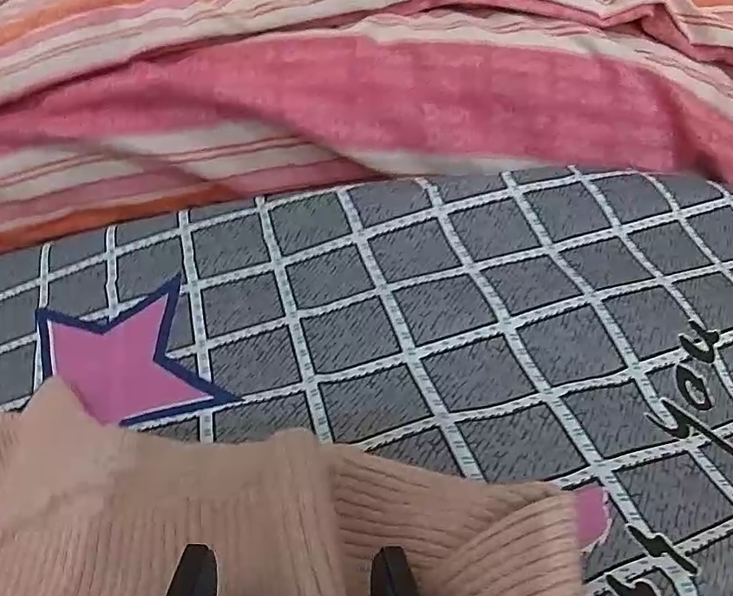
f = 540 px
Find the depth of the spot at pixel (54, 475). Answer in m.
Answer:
Roughly 0.155 m.
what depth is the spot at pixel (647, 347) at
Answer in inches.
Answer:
About 7.9 in.
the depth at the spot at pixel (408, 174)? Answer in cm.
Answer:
Around 30.6 cm.
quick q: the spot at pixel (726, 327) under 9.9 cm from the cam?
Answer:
No
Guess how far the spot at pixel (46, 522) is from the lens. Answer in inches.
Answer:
Roughly 5.2 in.
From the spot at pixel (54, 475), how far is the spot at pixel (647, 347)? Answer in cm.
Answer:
Around 23.4 cm, point to point.
